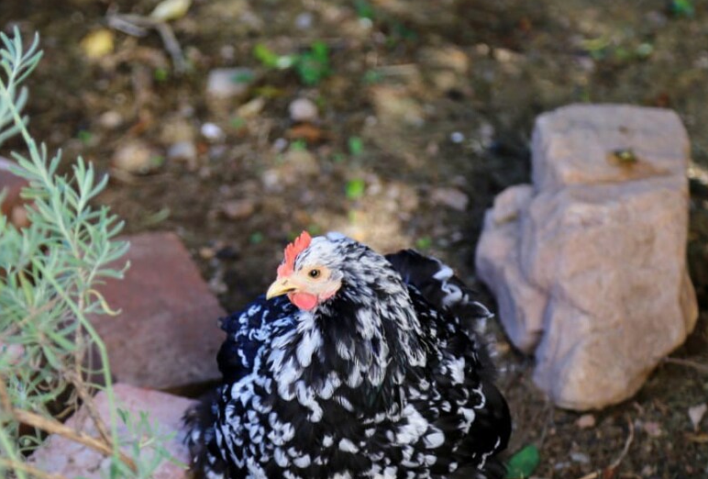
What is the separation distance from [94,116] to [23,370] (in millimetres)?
2587

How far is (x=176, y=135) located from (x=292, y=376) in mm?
2105

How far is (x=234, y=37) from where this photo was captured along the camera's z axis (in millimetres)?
4689

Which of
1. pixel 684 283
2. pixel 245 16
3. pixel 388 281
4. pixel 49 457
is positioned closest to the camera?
pixel 388 281

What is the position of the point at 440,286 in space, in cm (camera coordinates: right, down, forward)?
(25, 13, 297)

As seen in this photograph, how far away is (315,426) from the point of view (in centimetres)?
238

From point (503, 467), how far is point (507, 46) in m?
2.40

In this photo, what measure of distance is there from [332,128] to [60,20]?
4.74 feet

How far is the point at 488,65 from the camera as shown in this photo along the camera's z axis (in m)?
4.55

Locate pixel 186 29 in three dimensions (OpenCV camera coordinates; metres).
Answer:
(-0.76, -0.94, 4.73)

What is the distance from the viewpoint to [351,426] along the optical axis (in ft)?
7.77

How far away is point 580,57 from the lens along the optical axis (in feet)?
15.0

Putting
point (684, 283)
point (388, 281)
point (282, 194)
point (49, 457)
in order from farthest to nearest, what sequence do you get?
1. point (282, 194)
2. point (684, 283)
3. point (49, 457)
4. point (388, 281)

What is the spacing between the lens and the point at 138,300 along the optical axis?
3.40 m

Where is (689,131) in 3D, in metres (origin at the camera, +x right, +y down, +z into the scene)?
(1.35, -0.43, 4.25)

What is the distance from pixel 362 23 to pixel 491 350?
214 cm

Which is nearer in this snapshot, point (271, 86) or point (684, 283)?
point (684, 283)

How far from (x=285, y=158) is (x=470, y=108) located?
2.66 feet

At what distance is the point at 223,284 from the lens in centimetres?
367

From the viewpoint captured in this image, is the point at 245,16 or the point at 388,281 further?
the point at 245,16

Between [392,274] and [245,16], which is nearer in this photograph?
[392,274]

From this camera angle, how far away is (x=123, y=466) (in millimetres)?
1682

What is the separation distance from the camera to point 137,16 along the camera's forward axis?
4765 mm
